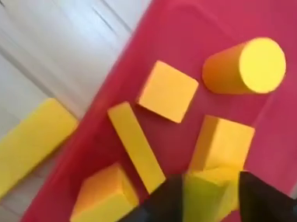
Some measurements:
Q: What's the lateral misalignment of the yellow block at (x=205, y=200) relative to the jaws?
A: left: 0.2 centimetres
Q: For this image, determine the depth of the yellow block at (x=205, y=200).
A: 10.4 centimetres
Q: In the gripper's own coordinates, how far up or down is the yellow block at (x=205, y=200) from its approach axis?
A: down: 0.4 centimetres
